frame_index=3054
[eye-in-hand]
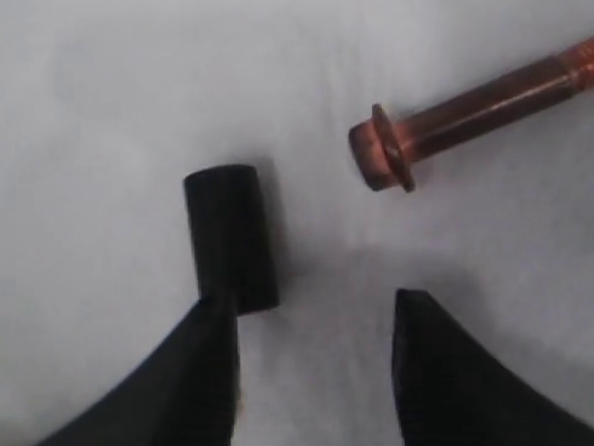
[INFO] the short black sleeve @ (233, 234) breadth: 1.9 cm
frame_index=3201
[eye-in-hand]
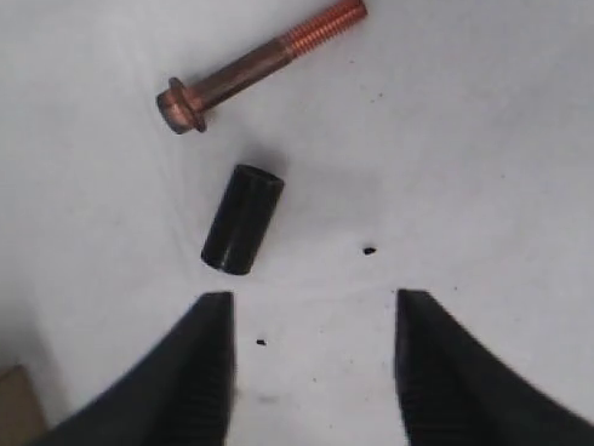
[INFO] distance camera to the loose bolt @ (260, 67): 20.0 cm
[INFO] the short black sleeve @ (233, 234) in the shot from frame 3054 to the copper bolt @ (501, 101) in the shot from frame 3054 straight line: 6.9 cm
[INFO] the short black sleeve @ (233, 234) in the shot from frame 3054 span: 3.6 cm
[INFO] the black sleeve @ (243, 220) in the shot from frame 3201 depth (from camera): 20.2 cm
